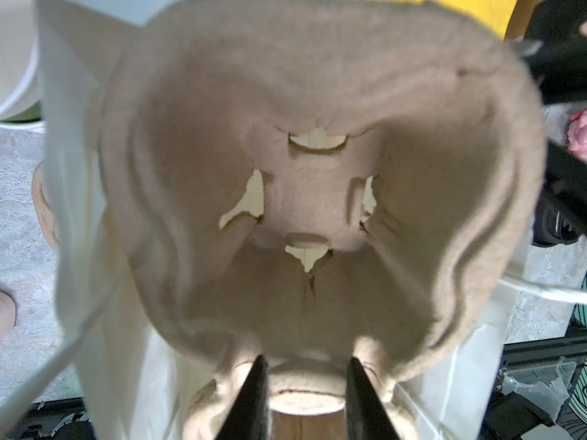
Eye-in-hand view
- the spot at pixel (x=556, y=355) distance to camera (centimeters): 48
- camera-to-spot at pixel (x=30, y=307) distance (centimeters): 31
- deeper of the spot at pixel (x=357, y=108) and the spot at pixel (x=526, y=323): spot at pixel (x=526, y=323)
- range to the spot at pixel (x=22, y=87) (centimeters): 11
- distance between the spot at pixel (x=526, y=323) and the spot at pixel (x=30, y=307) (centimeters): 78
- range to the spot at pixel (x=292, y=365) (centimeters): 9
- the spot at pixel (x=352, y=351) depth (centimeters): 9
